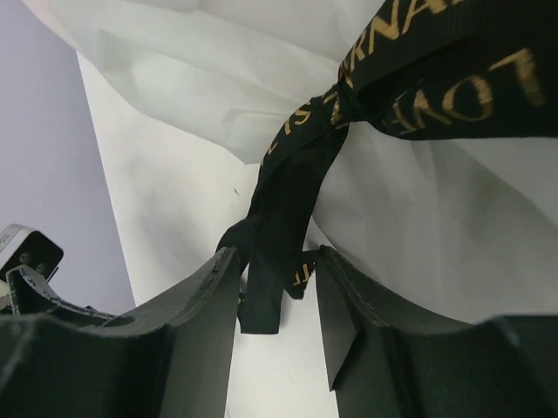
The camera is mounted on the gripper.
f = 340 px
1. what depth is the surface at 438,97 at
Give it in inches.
Around 2.8 inches
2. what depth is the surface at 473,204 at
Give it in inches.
Around 5.0 inches
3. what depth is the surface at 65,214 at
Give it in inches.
Around 19.5 inches
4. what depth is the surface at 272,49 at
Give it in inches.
Around 7.1 inches
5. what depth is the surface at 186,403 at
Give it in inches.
Around 2.8 inches
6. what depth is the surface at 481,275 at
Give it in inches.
Around 5.1 inches
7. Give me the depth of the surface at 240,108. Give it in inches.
Around 7.9 inches
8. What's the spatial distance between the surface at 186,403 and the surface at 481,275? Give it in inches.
Around 4.5 inches
